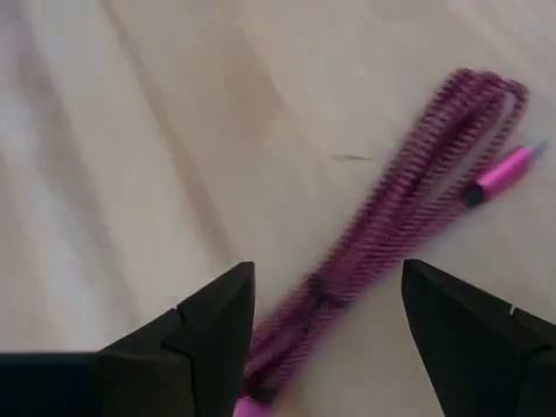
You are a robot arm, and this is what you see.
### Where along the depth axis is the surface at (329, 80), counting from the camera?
13.9 cm.

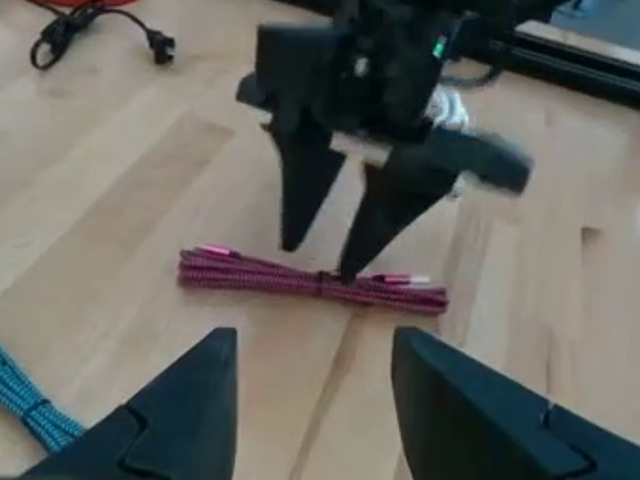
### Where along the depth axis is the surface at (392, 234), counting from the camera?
35.2 cm.

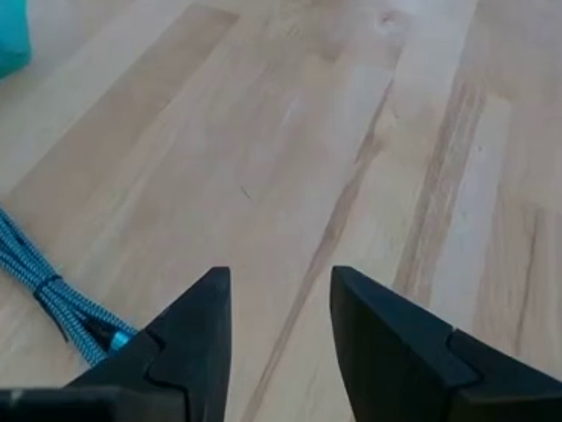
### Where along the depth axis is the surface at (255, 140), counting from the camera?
34.4 cm.

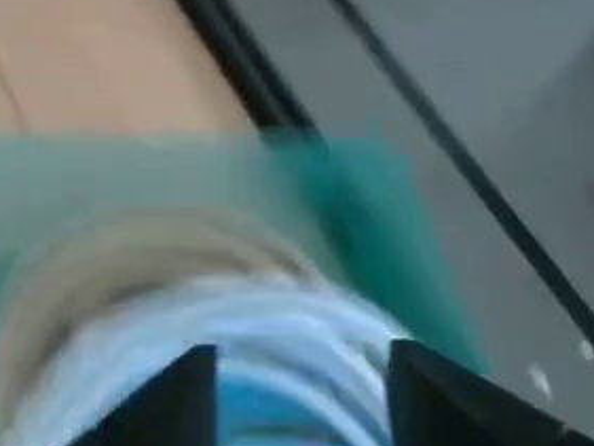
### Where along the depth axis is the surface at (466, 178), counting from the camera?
176.6 cm.

